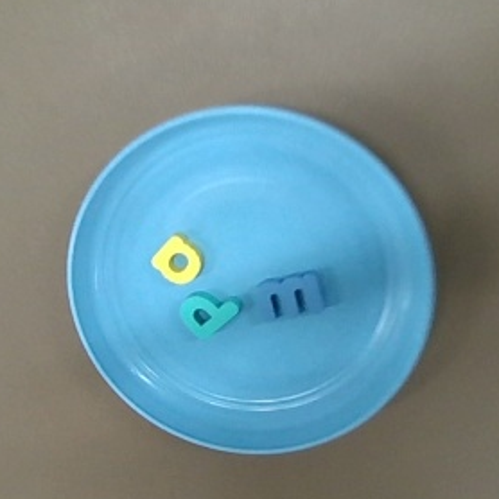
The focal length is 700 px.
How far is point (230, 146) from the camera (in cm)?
37.1
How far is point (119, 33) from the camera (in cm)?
36.7
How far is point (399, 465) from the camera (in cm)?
42.7
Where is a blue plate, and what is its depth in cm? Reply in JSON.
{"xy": [270, 189], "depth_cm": 37.8}
